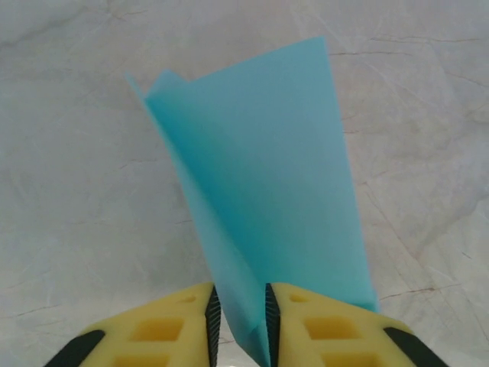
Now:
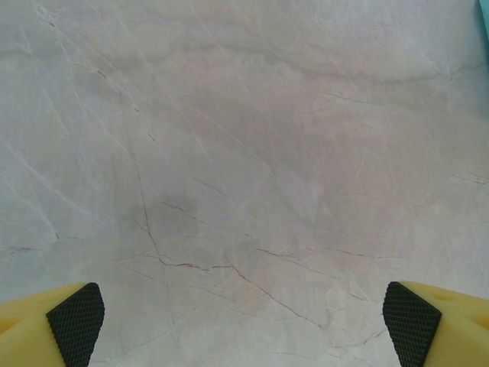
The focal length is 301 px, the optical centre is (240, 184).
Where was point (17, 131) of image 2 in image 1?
out of view
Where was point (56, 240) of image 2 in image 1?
out of view
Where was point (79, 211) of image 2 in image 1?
out of view
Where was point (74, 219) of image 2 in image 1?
out of view
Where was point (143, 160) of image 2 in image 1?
out of view
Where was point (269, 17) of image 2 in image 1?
out of view
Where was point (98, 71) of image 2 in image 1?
out of view
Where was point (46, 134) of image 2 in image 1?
out of view
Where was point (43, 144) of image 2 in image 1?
out of view
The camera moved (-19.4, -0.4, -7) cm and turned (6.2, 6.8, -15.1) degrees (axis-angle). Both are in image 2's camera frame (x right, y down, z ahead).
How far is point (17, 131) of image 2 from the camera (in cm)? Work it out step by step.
Match in image 1: out of view, so can't triangulate
Estimated depth ≈ 13.5 cm
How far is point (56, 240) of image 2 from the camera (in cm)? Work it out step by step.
Match in image 1: out of view, so can't triangulate
Estimated depth ≈ 13.4 cm
